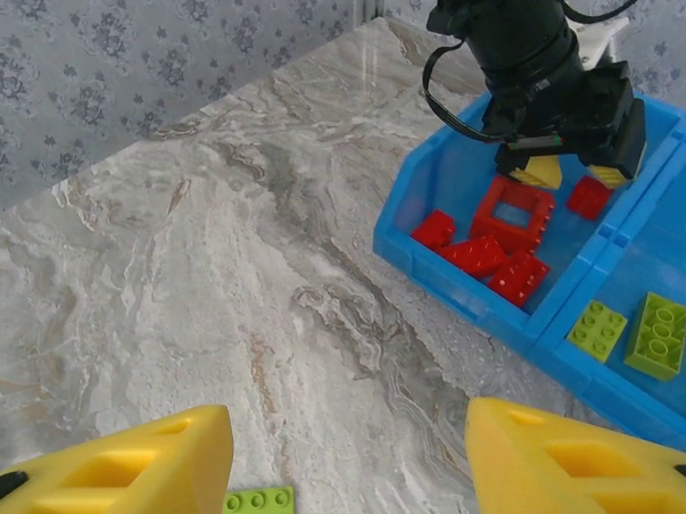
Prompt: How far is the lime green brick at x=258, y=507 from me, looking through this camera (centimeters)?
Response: Looks like 29.1 cm.

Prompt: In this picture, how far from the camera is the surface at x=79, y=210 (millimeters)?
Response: Depth: 469 mm.

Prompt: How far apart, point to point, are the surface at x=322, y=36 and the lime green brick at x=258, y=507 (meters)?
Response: 0.684 m

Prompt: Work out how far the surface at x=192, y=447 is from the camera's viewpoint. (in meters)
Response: Roughly 0.074 m.

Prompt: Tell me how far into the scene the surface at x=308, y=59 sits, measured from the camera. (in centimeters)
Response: It's about 63.3 cm away.

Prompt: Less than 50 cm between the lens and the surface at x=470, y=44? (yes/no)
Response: yes

